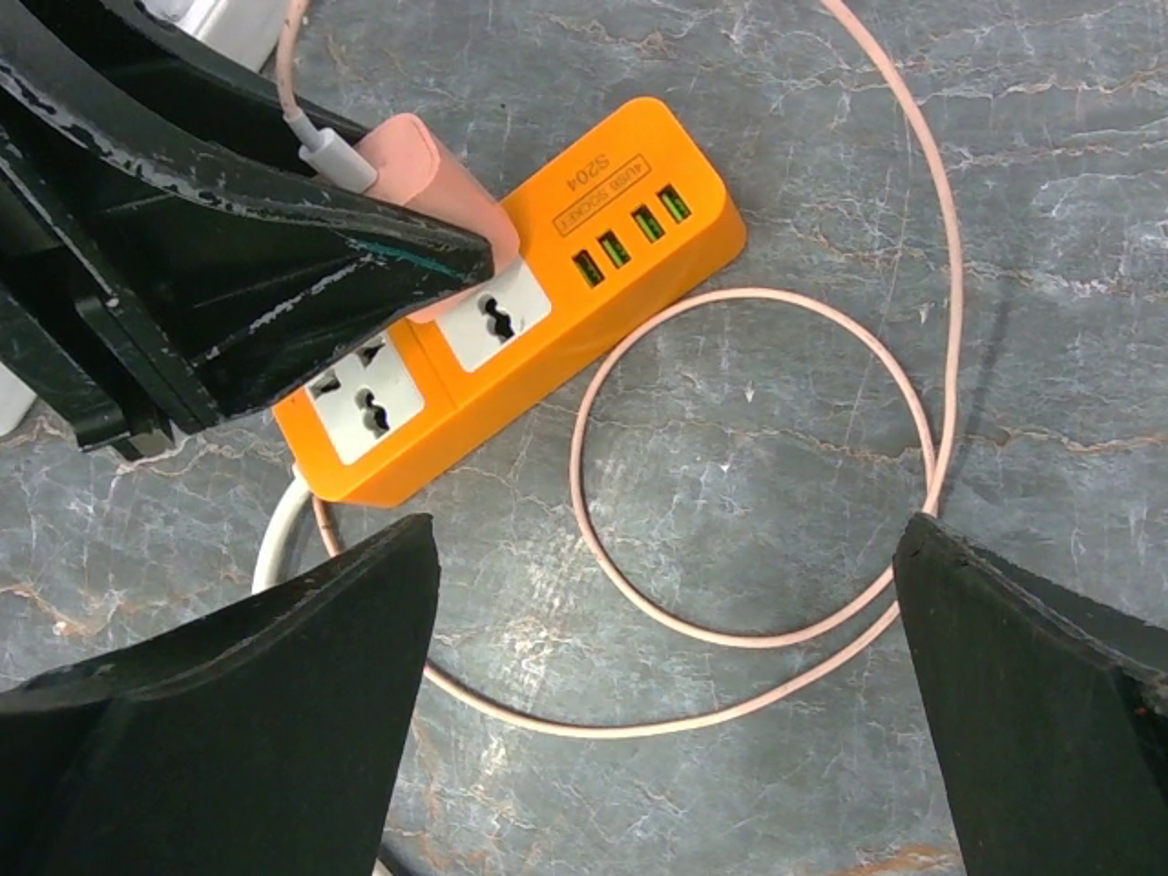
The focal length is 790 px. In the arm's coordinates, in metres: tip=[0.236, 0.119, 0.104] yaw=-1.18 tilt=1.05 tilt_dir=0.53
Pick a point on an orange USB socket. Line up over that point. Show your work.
Orange USB socket: pixel (628, 223)
Spot straight below the gripper: (746, 538)
Offset right in the picture: about -0.028 m
Offset up in the picture: about 0.090 m
Picture right, in the arm's axes = (cos(yaw), sin(yaw)) = (cos(-1.18), sin(-1.18)) = (0.381, -0.925)
Picture up, in the arm's axes = (-sin(yaw), cos(yaw)) = (0.925, 0.381)
Move = offset right * picture right + offset up * picture up = -0.028 * (0.381, -0.925) + 0.090 * (0.925, 0.381) = (0.073, 0.060) m
Goal = tip + move = (0.236, 0.119) + (0.073, 0.060) = (0.309, 0.179) m
Distance to move = sqrt(0.073^2 + 0.060^2) = 0.094 m
Lined up to begin with (within 0.02 m)? 0.094 >= 0.02, so no
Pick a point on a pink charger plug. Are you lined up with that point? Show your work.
Pink charger plug: pixel (424, 183)
Spot straight below the gripper: (746, 538)
Offset right in the picture: about -0.065 m
Offset up in the picture: about 0.085 m
Picture right, in the arm's axes = (cos(yaw), sin(yaw)) = (cos(-1.18), sin(-1.18)) = (0.381, -0.925)
Picture up, in the arm's axes = (-sin(yaw), cos(yaw)) = (0.925, 0.381)
Move = offset right * picture right + offset up * picture up = -0.065 * (0.381, -0.925) + 0.085 * (0.925, 0.381) = (0.054, 0.093) m
Goal = tip + move = (0.236, 0.119) + (0.054, 0.093) = (0.290, 0.212) m
Distance to move = sqrt(0.054^2 + 0.093^2) = 0.108 m
Lined up (within 0.02 m)? 0.108 >= 0.02, so no
